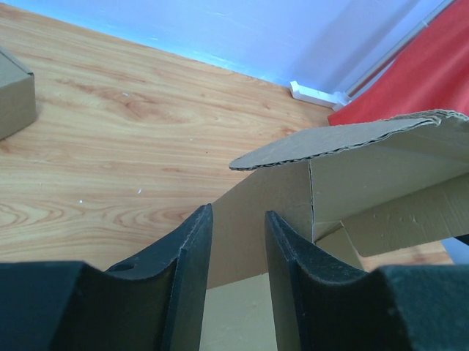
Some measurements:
Query: Exercise: find the lateral displacement from the fingertips to the box located at (17, 77). I need it in millimetres.
Result: Left: 214 millimeters
Query: Along the approach axis, how far is the box located at (17, 77) ahead of the jaws (millimetres)?
Result: 160 millimeters
